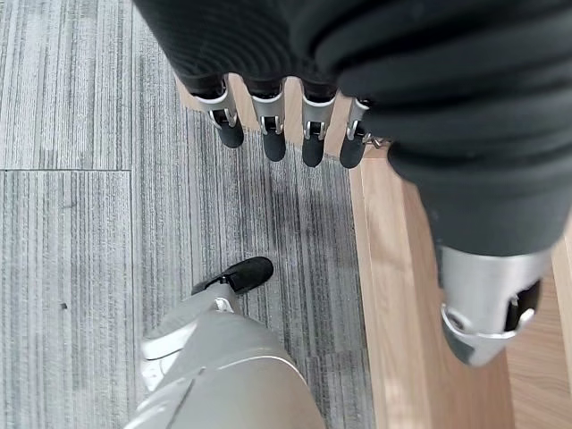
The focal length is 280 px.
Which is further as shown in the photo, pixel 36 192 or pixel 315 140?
pixel 36 192

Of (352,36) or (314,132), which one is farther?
(314,132)

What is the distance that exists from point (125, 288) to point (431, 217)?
2.113 feet

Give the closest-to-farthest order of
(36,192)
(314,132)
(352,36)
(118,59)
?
(352,36), (314,132), (36,192), (118,59)

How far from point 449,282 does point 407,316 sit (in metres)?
0.630

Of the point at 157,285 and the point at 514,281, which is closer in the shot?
the point at 514,281

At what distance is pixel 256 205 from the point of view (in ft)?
2.152

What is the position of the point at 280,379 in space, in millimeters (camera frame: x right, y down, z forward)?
(-7, 82, 154)

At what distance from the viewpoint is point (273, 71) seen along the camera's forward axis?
0.245 feet

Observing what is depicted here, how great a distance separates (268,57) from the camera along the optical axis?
7.0 centimetres

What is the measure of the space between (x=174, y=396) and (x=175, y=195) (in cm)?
52.9

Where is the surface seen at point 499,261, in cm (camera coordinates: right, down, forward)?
(4.4, 0.7, 6.0)

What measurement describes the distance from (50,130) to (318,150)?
671 millimetres

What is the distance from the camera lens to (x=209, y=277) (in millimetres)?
614

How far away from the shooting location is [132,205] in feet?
1.963

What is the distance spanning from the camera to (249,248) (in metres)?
0.641

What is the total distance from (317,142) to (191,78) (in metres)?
0.096

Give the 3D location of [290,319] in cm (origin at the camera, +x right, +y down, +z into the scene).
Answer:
(-0.3, 20.7, 64.3)

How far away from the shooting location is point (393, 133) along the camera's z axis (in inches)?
2.34

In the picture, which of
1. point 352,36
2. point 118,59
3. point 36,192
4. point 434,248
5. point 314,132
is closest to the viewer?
point 352,36

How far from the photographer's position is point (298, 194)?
683 mm

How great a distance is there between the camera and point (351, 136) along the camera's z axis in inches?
6.18

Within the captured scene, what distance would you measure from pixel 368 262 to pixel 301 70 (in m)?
0.611
